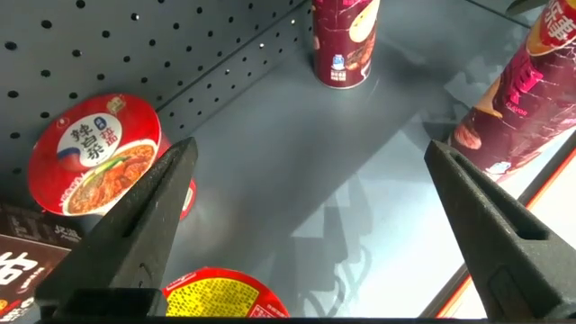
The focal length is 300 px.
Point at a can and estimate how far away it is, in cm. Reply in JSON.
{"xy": [345, 17], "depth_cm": 25.5}
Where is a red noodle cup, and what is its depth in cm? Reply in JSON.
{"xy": [214, 292], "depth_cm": 16.2}
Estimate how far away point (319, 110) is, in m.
0.332
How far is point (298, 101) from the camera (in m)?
0.340
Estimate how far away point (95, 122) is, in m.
0.228
